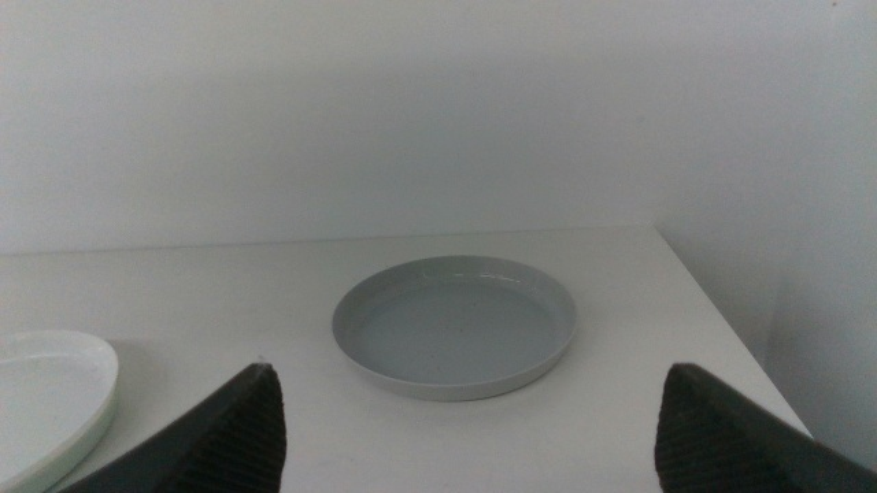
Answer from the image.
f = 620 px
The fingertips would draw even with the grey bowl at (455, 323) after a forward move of 34.0cm.
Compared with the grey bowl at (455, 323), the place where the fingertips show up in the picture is lower.
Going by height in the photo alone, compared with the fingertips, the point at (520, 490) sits lower.
